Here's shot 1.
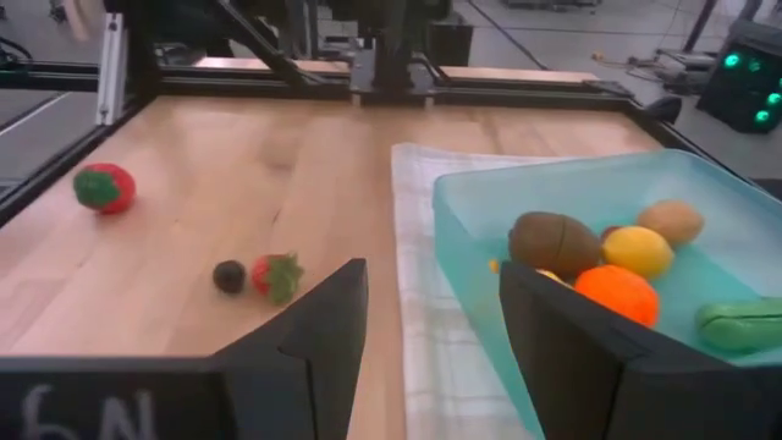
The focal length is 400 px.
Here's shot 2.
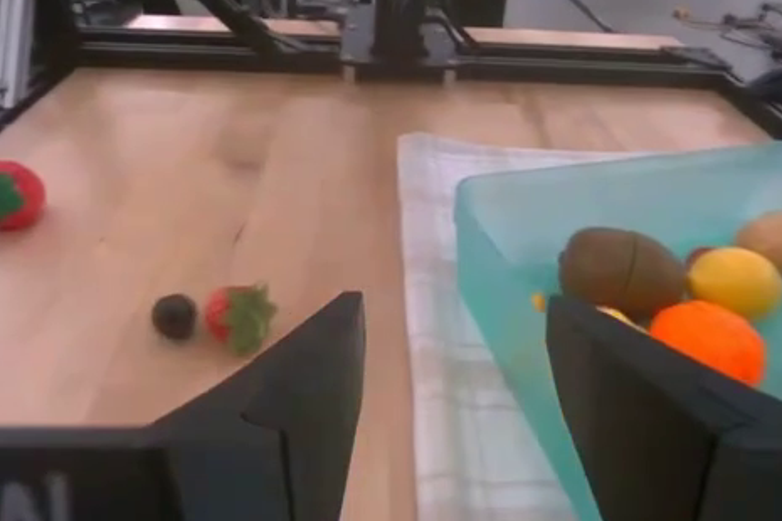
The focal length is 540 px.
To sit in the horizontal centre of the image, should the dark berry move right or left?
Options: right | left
right
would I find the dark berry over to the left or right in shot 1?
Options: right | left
left
